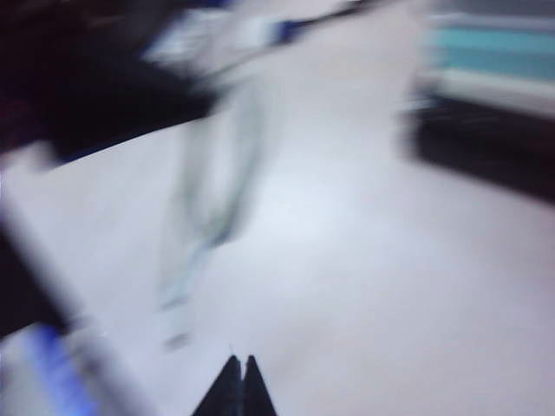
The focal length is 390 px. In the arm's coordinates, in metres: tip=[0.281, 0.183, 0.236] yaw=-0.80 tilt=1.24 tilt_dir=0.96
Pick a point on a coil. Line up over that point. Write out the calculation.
Coil: at (216, 186)
Where the gripper would land: below the image
Gap right in the image ≈ -0.187 m
Gap up in the image ≈ 0.264 m
Image right, in the arm's axes = (cos(yaw), sin(yaw)) = (cos(-0.80), sin(-0.80)) = (0.697, -0.717)
Image up, in the arm's axes = (-sin(yaw), cos(yaw)) = (0.717, 0.697)
Move = gap right · image right + gap up · image up = -0.187 · (0.697, -0.717) + 0.264 · (0.717, 0.697) = (0.059, 0.318) m
Goal = tip + move = (0.281, 0.183) + (0.059, 0.318) = (0.340, 0.501) m
Distance to move = √(0.059² + 0.318²) = 0.323 m
Lined up before moving (within 0.02 m)? 0.323 ≥ 0.02, so no
